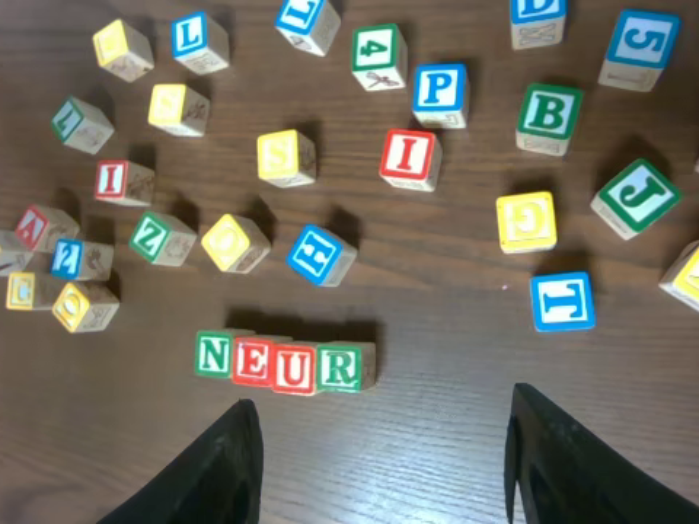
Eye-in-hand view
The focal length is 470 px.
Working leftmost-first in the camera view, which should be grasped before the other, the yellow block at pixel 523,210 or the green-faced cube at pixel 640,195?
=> the yellow block
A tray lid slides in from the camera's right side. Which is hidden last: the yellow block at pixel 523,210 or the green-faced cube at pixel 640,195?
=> the yellow block
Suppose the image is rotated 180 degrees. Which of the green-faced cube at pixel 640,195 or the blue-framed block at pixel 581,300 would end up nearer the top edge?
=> the blue-framed block
